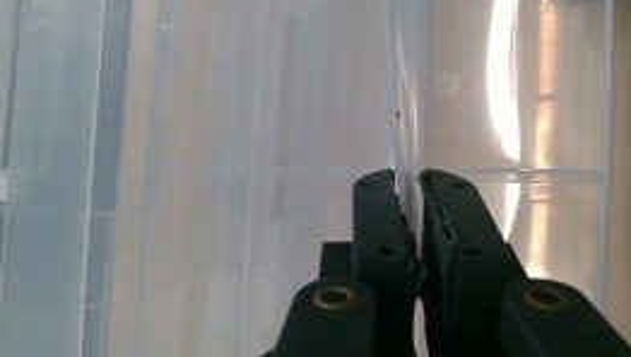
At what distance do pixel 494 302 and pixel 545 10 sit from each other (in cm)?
23.5

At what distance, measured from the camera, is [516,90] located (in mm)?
272

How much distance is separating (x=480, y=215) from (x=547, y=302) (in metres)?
0.024

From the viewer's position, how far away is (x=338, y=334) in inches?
2.63

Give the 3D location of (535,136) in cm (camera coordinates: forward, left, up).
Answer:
(26.6, -11.6, 2.2)

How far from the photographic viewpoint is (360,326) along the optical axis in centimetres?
6.8

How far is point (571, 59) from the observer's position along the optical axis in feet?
0.849

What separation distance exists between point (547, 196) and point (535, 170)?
15 mm

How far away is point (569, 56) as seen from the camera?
0.260 m

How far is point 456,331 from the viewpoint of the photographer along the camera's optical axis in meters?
0.081

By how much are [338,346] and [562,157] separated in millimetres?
232

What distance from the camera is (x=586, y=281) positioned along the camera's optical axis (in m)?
0.244

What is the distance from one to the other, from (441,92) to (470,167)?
0.046m

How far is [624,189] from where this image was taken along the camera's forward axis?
24.3cm

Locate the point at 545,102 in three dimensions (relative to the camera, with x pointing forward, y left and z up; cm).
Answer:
(26.4, -12.0, 4.0)

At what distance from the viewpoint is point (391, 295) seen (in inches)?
3.24

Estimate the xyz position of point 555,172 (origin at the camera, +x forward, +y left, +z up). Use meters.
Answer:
(0.254, -0.121, 0.003)
